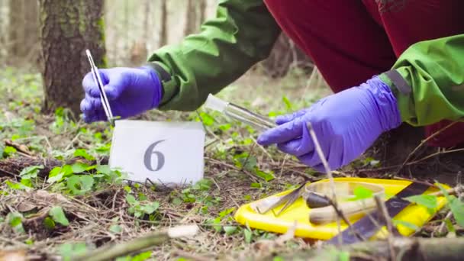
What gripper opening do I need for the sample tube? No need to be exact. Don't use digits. Nineteen millimetres.
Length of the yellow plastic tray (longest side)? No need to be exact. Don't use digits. Two hundred thirty-six millimetres.
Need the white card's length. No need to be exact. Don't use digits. One hundred thirty-two millimetres.
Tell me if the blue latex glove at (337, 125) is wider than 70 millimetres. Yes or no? Yes.
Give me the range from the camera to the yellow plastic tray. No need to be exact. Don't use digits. Seven hundred eighty-five millimetres.
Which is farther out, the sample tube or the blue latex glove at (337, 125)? The sample tube.
